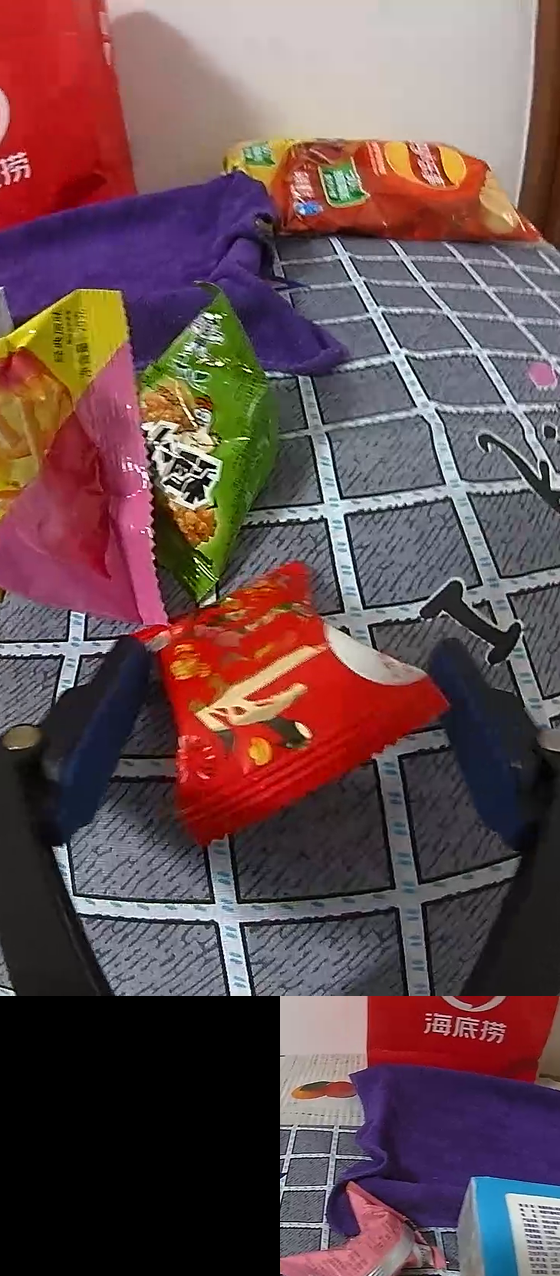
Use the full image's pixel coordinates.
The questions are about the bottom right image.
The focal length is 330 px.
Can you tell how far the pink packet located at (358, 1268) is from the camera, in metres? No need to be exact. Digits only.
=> 0.15
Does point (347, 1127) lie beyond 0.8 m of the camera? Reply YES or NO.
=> NO
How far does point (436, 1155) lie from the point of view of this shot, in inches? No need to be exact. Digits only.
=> 12
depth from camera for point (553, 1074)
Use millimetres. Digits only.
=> 549
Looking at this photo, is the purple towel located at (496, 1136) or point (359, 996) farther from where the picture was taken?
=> point (359, 996)
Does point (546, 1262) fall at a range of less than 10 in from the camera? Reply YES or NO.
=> YES
